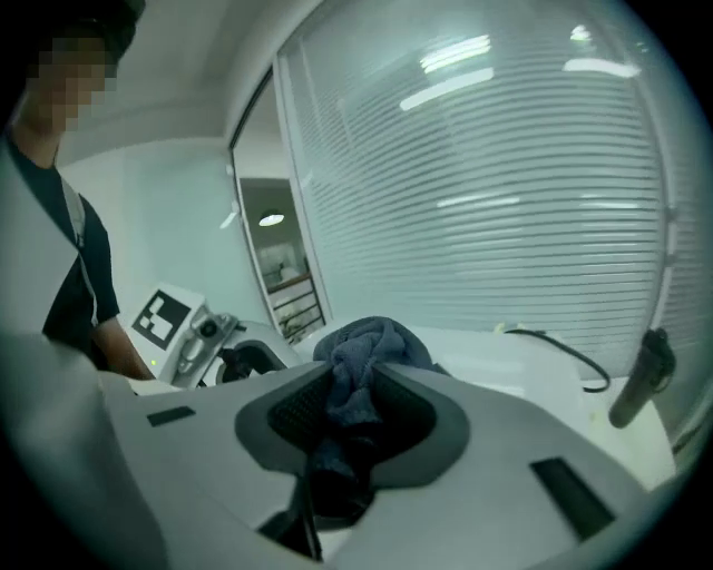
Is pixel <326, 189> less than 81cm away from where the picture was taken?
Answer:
yes
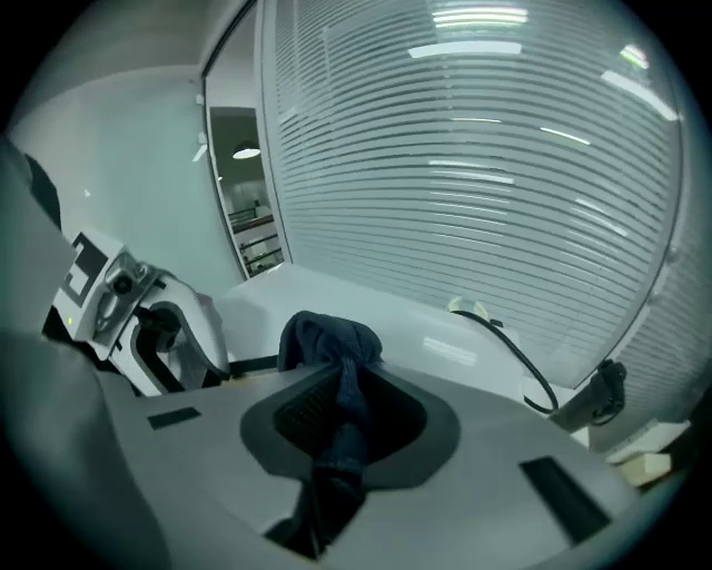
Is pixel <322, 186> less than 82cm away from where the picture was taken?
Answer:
yes
